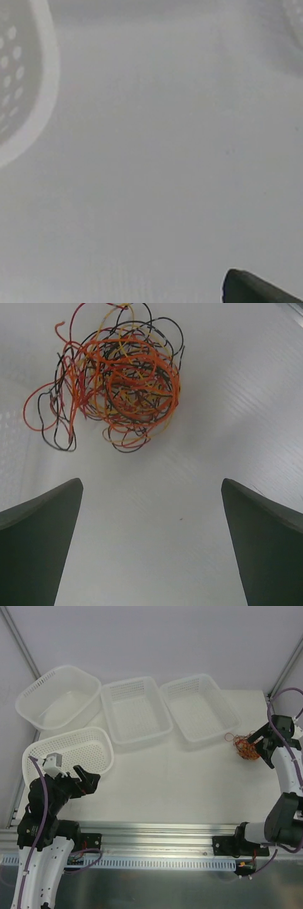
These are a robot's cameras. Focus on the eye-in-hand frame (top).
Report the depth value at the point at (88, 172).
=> The camera sees the point at (88, 172) at a depth of 384 millimeters.
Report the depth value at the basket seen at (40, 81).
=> The camera sees the basket seen at (40, 81) at a depth of 282 millimeters.
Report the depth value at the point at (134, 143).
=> The camera sees the point at (134, 143) at a depth of 417 millimeters.
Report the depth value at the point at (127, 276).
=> The camera sees the point at (127, 276) at a depth of 376 millimeters.
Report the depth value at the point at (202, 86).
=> The camera sees the point at (202, 86) at a depth of 483 millimeters.
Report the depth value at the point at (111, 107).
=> The camera sees the point at (111, 107) at a depth of 415 millimeters.
